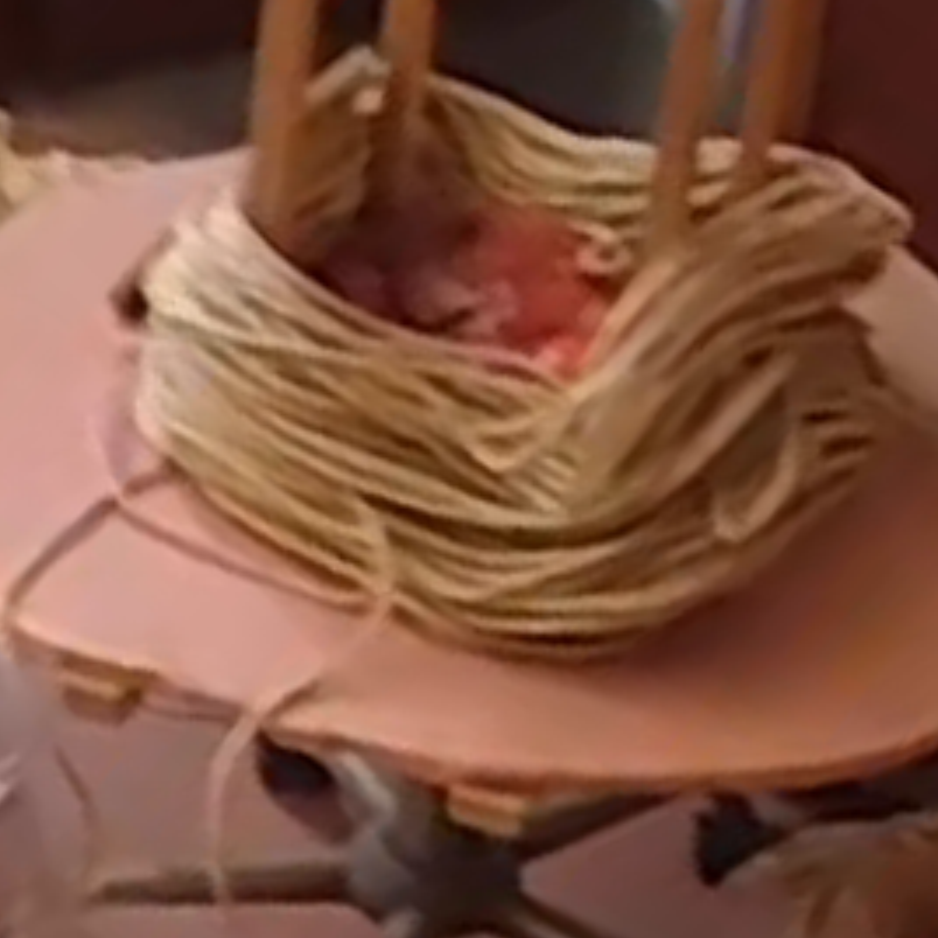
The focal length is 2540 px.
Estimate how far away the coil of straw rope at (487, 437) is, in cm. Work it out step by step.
Edge pixels: (134, 375), (881, 375)
Actual span ≈ 32.6 cm
Span in pixels = 881 - 134 = 747 px
Distance = focal length * actual span / span in pixels = 2540 * 32.6 / 747 = 110.8 cm
